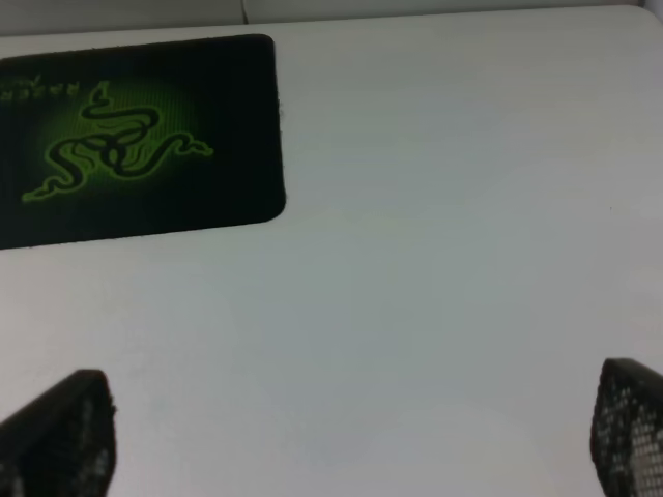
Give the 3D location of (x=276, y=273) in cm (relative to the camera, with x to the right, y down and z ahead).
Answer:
(-4.2, 1.8, 45.5)

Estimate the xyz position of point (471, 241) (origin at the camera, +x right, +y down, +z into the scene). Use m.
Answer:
(0.102, -0.006, 0.465)

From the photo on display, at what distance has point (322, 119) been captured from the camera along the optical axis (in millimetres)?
556

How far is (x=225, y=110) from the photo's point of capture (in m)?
0.567

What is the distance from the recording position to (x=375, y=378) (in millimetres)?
401

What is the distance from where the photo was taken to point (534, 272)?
44.6cm

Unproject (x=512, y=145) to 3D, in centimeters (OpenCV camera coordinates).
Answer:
(14.8, -8.6, 52.5)

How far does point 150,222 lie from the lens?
0.488m

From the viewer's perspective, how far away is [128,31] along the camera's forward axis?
25.48 inches

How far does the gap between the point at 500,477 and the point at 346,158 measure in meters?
0.275

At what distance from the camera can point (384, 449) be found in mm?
373

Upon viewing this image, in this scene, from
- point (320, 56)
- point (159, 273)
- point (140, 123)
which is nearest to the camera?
point (159, 273)

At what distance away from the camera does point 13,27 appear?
2.113 ft

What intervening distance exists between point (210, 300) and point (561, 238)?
257mm

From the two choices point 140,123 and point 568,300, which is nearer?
point 568,300

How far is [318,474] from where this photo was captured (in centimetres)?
36.6

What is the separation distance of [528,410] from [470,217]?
6.07 inches

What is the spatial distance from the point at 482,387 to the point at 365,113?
271 mm

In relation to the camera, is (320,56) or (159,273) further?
(320,56)

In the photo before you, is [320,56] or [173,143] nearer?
[173,143]

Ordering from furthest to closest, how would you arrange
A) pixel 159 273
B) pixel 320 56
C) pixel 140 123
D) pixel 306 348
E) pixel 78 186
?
pixel 320 56, pixel 140 123, pixel 78 186, pixel 159 273, pixel 306 348

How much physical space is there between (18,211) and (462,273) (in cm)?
34.6

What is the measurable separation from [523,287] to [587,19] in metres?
0.339
